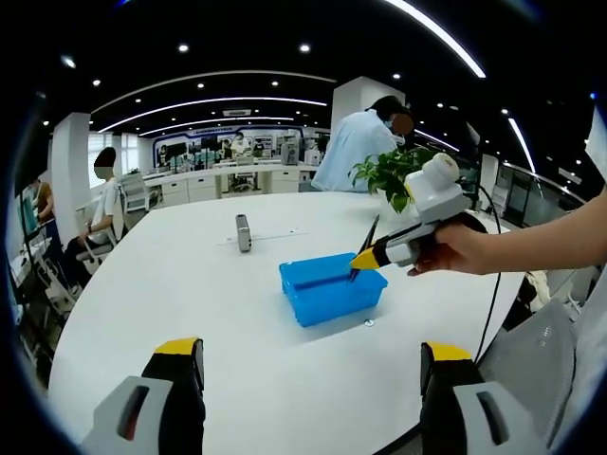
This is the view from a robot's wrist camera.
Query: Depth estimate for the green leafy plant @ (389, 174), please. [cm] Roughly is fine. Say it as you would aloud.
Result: seventy centimetres
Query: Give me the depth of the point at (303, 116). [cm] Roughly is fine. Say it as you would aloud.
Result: four hundred eighty centimetres
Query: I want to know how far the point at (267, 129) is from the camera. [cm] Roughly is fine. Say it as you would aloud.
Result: four hundred eighty-six centimetres
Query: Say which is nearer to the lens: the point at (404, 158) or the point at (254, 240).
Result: the point at (254, 240)
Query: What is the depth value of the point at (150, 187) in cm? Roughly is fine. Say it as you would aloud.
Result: one hundred ninety-six centimetres
